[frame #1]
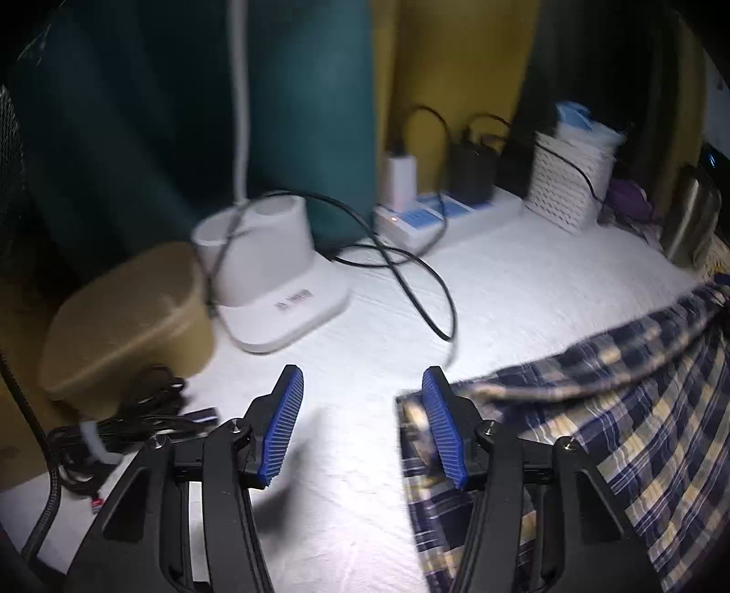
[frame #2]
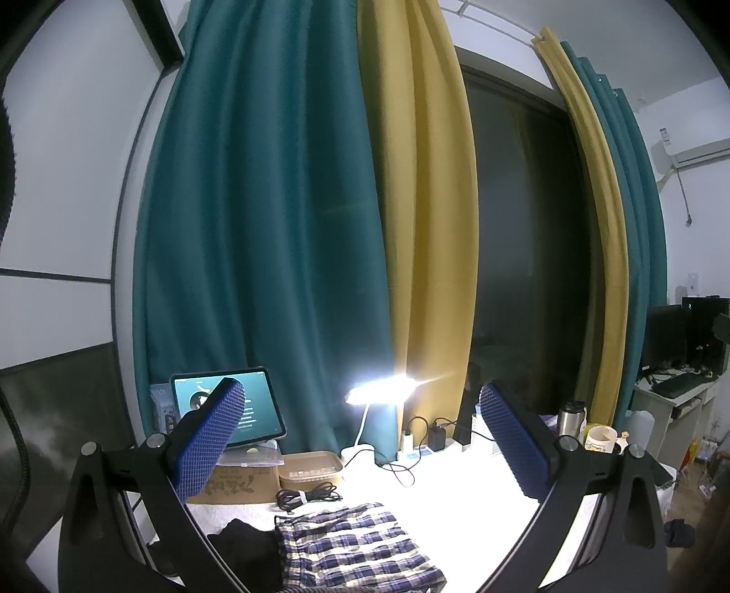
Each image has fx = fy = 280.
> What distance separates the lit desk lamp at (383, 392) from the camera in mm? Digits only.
541
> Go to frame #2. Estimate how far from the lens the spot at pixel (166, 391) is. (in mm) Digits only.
489
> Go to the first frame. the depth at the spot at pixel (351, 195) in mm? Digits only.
236
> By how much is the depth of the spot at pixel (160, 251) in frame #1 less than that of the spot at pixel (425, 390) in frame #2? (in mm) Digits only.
528
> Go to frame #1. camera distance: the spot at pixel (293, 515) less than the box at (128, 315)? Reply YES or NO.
YES
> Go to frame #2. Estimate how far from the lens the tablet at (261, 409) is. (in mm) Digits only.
573
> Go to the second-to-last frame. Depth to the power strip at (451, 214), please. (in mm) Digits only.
278
